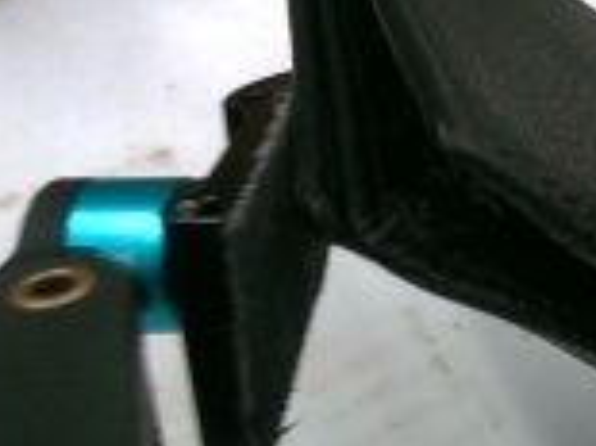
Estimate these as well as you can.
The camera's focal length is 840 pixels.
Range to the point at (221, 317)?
The camera is 3.2 inches from the point at (221, 317).
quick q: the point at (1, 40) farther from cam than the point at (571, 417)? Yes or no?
Yes.
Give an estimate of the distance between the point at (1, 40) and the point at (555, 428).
My estimate is 10.8 inches.
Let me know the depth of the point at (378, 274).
Around 10.5 inches.
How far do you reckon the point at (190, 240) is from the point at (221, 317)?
Approximately 0.3 inches.
